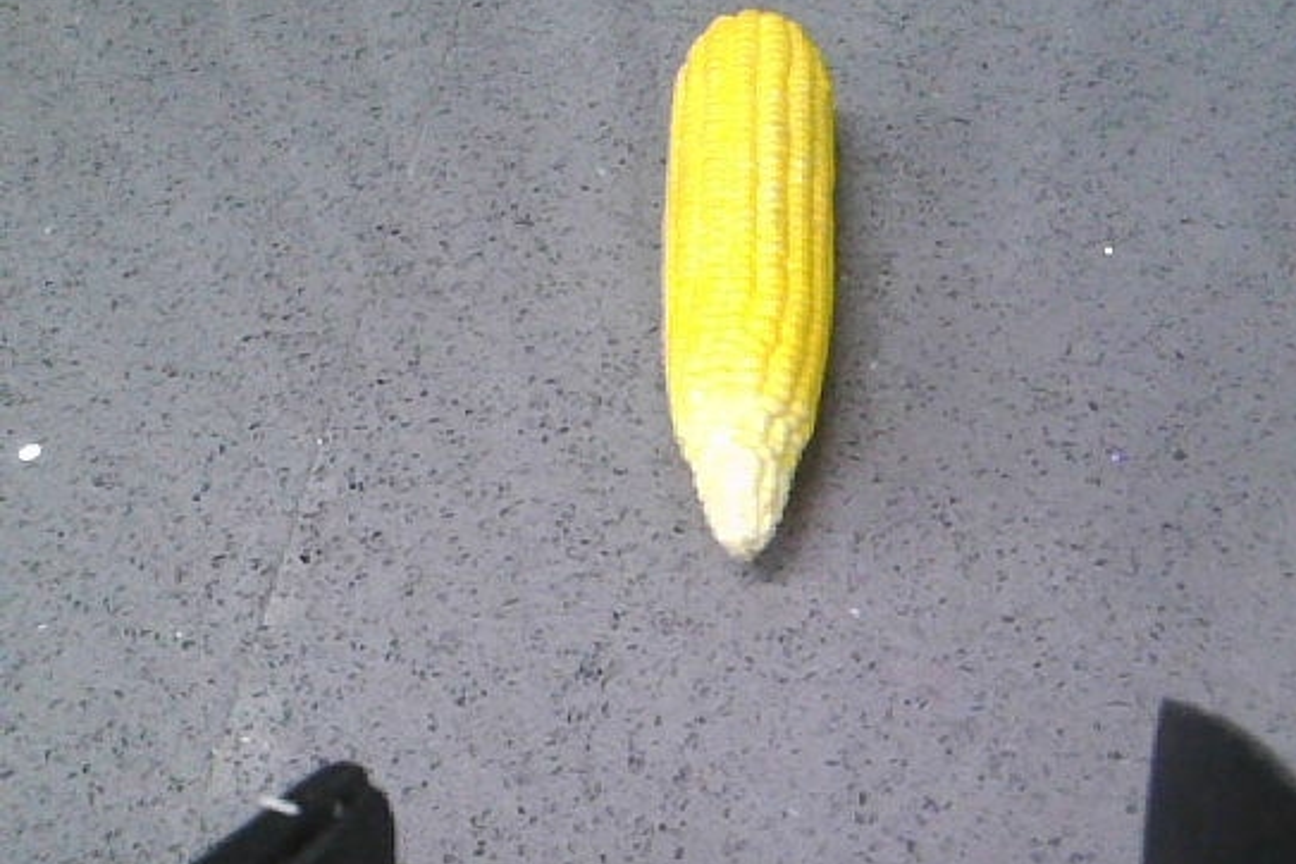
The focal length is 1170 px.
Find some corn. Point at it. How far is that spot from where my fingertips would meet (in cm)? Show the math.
Where the fingertips would meet: pixel (786, 839), depth ≈ 11.7 cm
Corn: pixel (750, 149), depth ≈ 32.7 cm
Forward = object depth - fingertip depth = 32.7 - 11.7 = 21.0 cm
Right of the fingertips ≈ -0.5 cm
Down from the fingertips ≈ -13.4 cm
Straight-line distance = √(forward² + right² + down²) = √(21.0² + (-0.5)² + (-13.4)²) = 24.9 cm
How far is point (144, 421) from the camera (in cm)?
33.1
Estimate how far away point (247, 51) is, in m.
0.431
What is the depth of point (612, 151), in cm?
39.8
